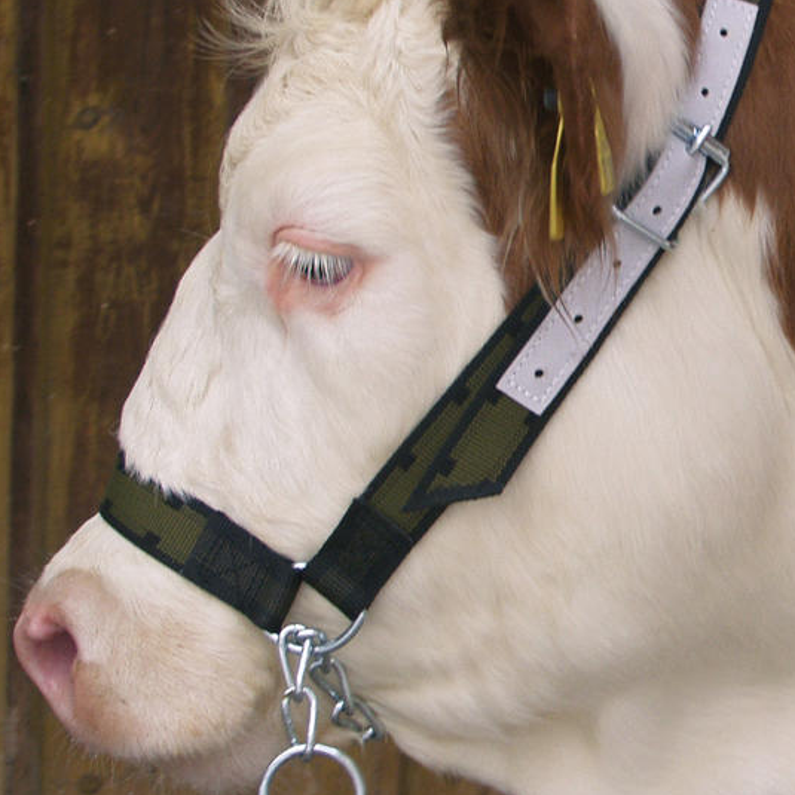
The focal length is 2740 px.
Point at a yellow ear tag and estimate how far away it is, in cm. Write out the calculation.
Pixel: (556, 177)
Edge pixels: (553, 239), (559, 98)
Size in the image = sqrt((559 - 553)^2 + (239 - 98)^2) = 141 px
True size ≈ 6.7 cm
Distance = focal length * true size / size in the image = 2740 * 6.7 / 141 = 130.2 cm
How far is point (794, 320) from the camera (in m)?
1.358
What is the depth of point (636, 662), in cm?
142.6
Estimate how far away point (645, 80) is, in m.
1.322
